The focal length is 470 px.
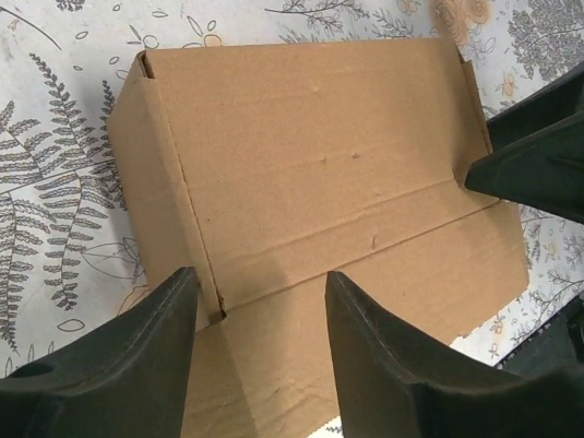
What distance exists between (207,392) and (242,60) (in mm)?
117

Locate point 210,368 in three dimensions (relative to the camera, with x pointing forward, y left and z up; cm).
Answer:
(14.8, 2.6, -4.8)

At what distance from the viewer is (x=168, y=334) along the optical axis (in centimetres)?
10.3

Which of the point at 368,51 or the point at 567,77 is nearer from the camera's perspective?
the point at 368,51

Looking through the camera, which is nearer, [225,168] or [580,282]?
[225,168]

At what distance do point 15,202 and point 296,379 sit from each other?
0.395ft

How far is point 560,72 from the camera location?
0.425 m

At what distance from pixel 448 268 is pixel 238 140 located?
4.48 inches

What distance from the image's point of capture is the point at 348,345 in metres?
0.109

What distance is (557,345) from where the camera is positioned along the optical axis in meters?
0.359

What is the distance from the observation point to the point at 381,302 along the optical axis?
189mm

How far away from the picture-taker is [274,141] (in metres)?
0.174

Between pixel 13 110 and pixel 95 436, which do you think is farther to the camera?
pixel 13 110

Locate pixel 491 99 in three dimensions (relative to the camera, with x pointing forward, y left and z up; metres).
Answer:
(0.356, -0.149, 0.089)

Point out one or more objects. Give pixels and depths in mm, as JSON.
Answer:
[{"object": "paper box", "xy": [319, 161], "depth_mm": 184}]

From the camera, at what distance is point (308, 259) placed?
173 mm

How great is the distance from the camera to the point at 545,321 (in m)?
0.356

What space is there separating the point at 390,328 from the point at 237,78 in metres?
0.111
